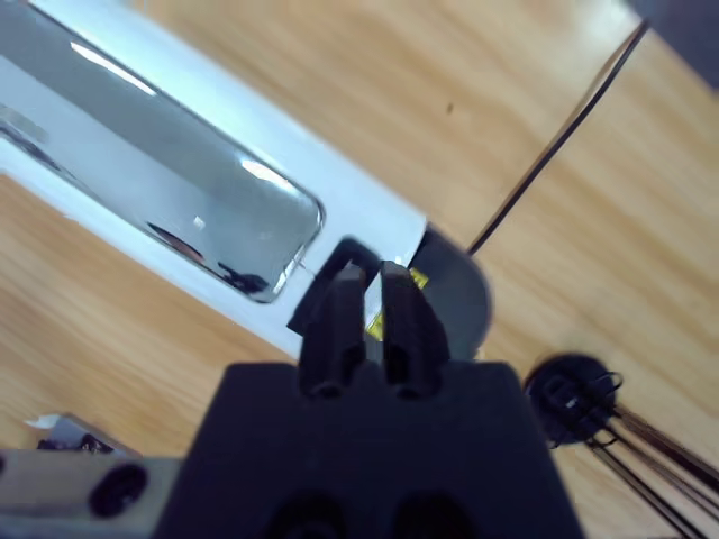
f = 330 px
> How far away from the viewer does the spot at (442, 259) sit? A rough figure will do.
Depth: 19 centimeters.
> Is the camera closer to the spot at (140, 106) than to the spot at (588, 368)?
Yes.
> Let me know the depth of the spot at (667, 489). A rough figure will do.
The spot at (667, 489) sits about 42 centimeters away.
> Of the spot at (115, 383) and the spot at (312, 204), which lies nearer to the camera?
The spot at (312, 204) is nearer the lens.
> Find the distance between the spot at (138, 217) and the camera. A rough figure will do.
I'd say 14 centimeters.
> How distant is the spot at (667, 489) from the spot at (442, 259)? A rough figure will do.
My estimate is 50 centimeters.
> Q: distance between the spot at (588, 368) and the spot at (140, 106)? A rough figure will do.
Best guess: 45 centimeters.
